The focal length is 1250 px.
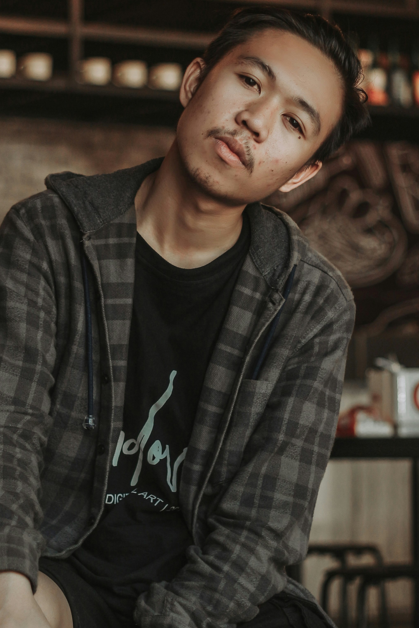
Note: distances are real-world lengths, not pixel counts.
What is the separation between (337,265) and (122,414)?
5024mm

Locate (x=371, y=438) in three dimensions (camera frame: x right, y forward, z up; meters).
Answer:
(0.34, 2.62, -0.26)

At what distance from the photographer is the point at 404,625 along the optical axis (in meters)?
4.75

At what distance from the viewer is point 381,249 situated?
6.74m

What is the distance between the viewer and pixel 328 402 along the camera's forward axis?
1.59 metres

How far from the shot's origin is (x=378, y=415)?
284cm

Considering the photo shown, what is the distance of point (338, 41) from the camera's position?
1.62 meters

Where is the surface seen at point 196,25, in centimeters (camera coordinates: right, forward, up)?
(-6, 555, 130)

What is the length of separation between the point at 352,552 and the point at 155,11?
2744mm

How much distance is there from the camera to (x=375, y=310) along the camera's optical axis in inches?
265

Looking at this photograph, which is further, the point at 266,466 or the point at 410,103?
the point at 410,103

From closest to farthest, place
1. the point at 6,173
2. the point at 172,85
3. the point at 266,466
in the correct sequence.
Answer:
the point at 266,466 < the point at 172,85 < the point at 6,173

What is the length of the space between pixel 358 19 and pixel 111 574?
171 inches

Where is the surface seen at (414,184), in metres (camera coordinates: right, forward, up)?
(1.12, 6.80, 0.71)

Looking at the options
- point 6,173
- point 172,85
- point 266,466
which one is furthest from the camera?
point 6,173

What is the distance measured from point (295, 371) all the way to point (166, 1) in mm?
3956

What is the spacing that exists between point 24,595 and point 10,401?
0.27 meters

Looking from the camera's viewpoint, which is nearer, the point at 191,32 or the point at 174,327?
the point at 174,327

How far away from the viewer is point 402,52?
5938 millimetres

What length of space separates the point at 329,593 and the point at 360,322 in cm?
229

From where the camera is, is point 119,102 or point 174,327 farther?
point 119,102

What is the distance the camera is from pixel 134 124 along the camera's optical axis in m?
5.55

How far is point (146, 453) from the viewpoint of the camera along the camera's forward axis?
1.59m
